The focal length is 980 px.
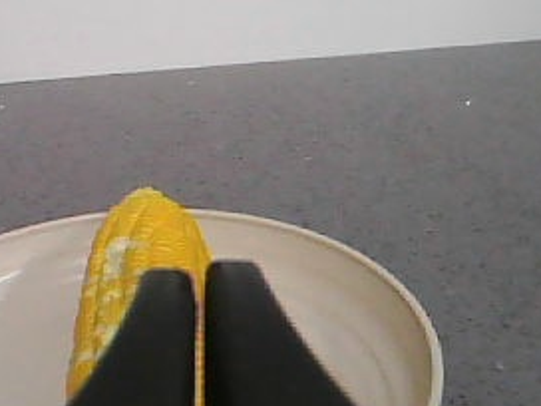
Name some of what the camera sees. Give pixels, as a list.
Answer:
- cob (128, 265)

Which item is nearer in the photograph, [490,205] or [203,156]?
[490,205]

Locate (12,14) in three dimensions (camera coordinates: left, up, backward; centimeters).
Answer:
(17.3, 12.5, -64.0)

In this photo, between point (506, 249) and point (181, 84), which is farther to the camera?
point (181, 84)

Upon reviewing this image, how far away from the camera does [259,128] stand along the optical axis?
558mm

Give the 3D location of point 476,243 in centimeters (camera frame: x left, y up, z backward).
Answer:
(-8.5, -1.6, -42.0)

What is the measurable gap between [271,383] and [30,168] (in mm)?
443

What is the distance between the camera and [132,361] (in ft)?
0.305

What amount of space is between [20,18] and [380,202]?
12.21 inches

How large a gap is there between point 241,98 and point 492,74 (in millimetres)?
162

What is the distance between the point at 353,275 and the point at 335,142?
0.637 ft

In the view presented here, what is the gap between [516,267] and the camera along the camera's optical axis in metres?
0.402

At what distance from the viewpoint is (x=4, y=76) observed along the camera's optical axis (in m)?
0.655

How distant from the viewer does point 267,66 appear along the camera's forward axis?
0.666 m

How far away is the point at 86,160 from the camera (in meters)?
0.519

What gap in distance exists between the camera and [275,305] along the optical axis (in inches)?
4.19

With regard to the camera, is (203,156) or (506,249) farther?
(203,156)

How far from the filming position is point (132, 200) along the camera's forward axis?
325 millimetres
